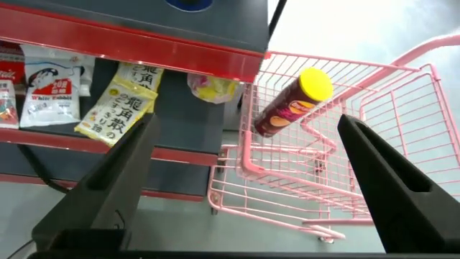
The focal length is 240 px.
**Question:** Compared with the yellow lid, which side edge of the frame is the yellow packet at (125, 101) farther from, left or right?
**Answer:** Right

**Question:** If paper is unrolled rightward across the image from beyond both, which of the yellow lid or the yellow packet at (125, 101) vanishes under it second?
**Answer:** The yellow lid

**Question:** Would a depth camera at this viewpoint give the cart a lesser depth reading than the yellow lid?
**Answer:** No

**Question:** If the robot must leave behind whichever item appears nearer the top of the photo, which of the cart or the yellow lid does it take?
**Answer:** The cart

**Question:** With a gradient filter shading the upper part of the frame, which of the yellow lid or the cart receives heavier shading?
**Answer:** The yellow lid

